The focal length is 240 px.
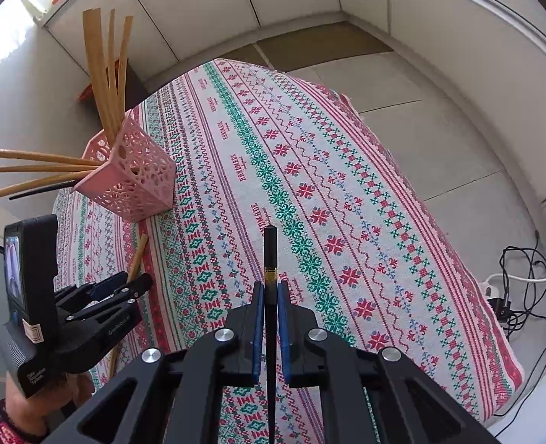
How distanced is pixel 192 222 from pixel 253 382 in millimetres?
194

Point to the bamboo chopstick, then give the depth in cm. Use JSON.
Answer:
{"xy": [137, 254], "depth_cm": 23.5}

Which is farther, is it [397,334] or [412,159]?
[412,159]

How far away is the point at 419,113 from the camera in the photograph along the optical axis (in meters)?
0.517

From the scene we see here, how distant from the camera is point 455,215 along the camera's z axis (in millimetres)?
397

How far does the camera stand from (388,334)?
14.8cm

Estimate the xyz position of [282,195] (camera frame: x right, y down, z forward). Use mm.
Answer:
(9, -25, 218)

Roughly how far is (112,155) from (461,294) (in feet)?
1.028

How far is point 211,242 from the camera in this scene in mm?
218

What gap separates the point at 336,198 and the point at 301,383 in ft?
0.543

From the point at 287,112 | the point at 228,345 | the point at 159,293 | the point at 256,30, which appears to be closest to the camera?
the point at 228,345

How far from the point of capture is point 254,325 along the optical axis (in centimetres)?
8.2

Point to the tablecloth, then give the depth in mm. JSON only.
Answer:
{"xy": [351, 192], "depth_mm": 200}

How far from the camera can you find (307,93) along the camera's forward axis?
26.9 cm

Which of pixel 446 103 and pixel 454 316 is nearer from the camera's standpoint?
pixel 454 316

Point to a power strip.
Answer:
(504,304)

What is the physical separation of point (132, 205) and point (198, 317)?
14.0 cm

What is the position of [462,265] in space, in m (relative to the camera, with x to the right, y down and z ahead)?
(0.170, 0.037, 0.159)

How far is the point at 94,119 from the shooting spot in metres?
0.722

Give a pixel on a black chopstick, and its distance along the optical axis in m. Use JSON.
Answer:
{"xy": [269, 254], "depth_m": 0.113}

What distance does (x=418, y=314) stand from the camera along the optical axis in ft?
0.479
